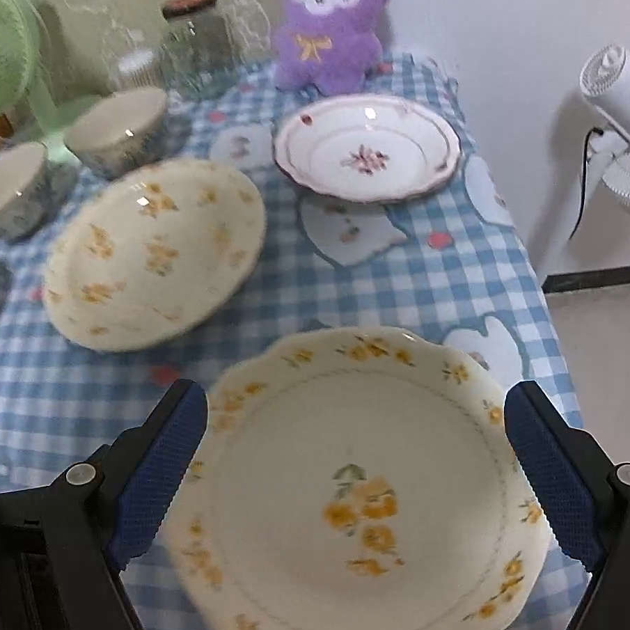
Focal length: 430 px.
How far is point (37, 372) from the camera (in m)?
0.28
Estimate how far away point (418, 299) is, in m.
0.32
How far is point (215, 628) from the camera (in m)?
0.15
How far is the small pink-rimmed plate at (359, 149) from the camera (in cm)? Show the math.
Physical span ≈ 17.6 cm
Edge pixels: (274, 148), (461, 148)
Apparent span = 461 - 274 = 187 px
Depth = focal length · physical span / apparent span = 430 · 17.6 / 187 = 40.5 cm
